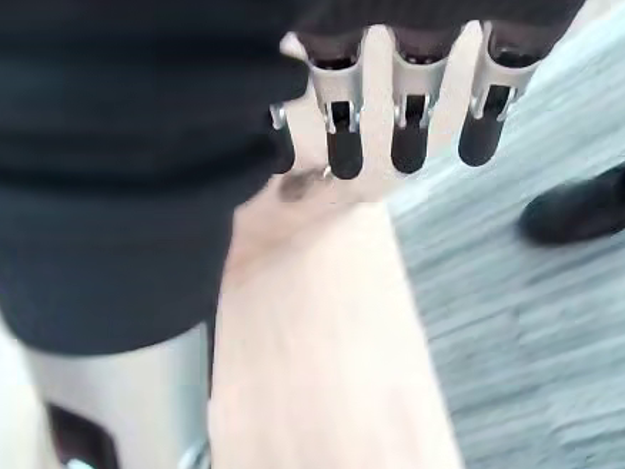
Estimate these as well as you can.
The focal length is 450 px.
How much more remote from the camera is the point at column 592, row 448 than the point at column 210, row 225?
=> 16.7 inches
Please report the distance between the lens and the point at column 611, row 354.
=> 21.3 inches
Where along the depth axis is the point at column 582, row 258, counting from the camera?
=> 23.7 inches
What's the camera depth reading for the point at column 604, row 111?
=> 25.8 inches
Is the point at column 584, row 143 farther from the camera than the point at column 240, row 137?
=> yes
